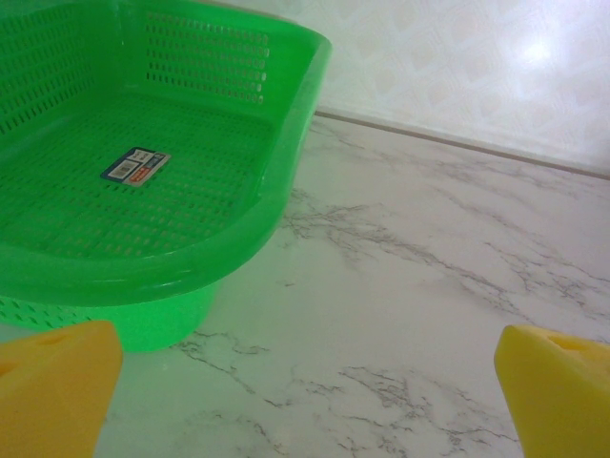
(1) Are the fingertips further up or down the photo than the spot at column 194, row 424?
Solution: up
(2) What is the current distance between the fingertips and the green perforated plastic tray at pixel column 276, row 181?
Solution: approximately 86 millimeters
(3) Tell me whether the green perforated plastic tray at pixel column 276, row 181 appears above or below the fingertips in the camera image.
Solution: above
